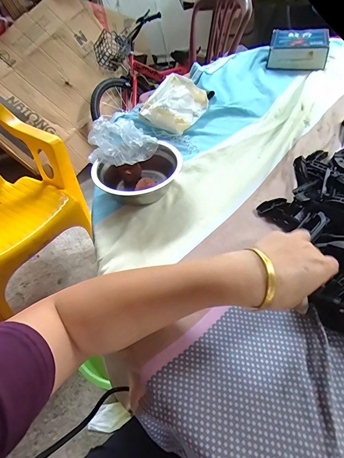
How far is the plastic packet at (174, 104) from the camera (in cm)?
59.6
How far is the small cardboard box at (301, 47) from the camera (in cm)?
76.6
